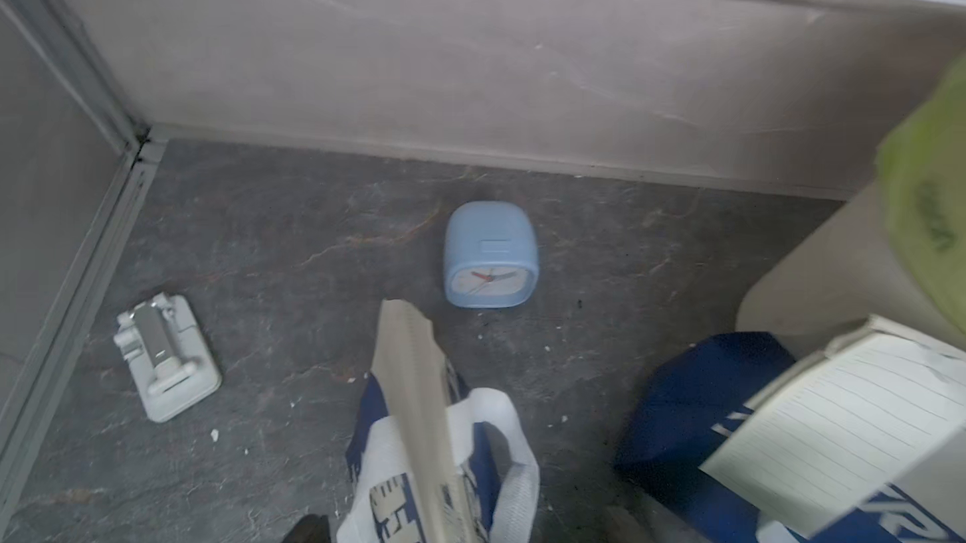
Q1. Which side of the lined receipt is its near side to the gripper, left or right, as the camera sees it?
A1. left

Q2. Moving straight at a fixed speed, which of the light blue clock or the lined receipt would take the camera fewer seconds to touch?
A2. the lined receipt

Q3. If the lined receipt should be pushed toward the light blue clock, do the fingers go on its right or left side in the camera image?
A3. right

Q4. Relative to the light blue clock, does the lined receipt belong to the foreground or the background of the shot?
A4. the foreground

